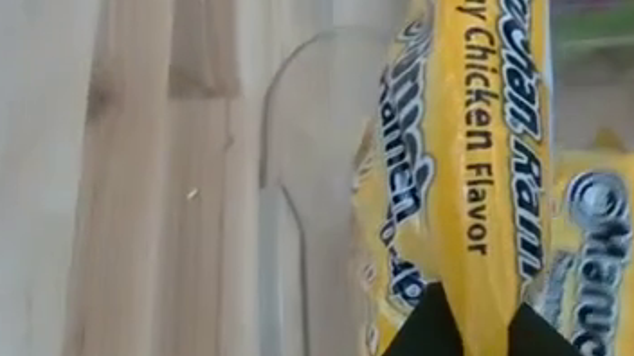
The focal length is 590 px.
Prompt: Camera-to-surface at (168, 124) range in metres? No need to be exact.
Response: Maybe 0.32 meters.

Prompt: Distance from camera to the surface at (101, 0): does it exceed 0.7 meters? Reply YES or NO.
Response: NO

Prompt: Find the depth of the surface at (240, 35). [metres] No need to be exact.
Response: Roughly 0.32 meters.

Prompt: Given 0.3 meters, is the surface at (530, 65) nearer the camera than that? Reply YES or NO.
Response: YES

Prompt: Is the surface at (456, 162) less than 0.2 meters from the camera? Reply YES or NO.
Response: YES

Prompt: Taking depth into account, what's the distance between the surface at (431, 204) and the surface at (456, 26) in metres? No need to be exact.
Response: approx 0.03 meters

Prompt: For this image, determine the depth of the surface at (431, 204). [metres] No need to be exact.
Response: Looks like 0.10 meters.

